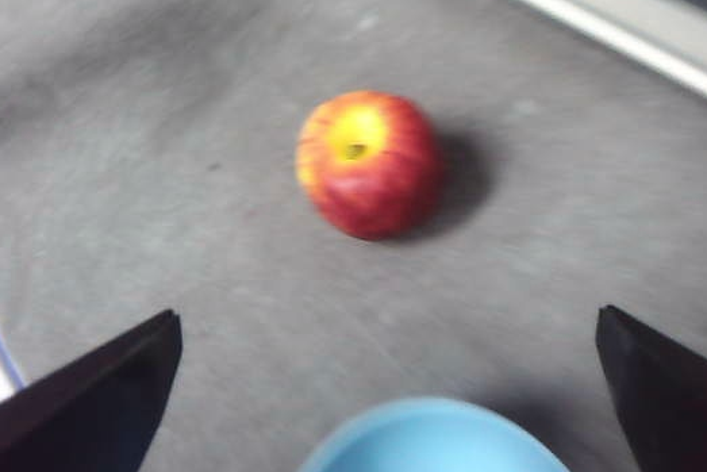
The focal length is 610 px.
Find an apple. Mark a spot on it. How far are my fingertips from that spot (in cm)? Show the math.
Where the fingertips would meet: pixel (394, 327), depth ≈ 12.3 cm
Apple: pixel (368, 165), depth ≈ 27.8 cm
Forward = object depth - fingertip depth = 27.8 - 12.3 = 15.5 cm
Right of the fingertips ≈ -1.1 cm
Down from the fingertips ≈ -3.7 cm
Straight-line distance = √(forward² + right² + down²) = √(15.5² + (-1.1)² + (-3.7)²) = 16.0 cm
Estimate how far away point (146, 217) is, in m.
0.36
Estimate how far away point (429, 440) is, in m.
0.25
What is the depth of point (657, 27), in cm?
29.9
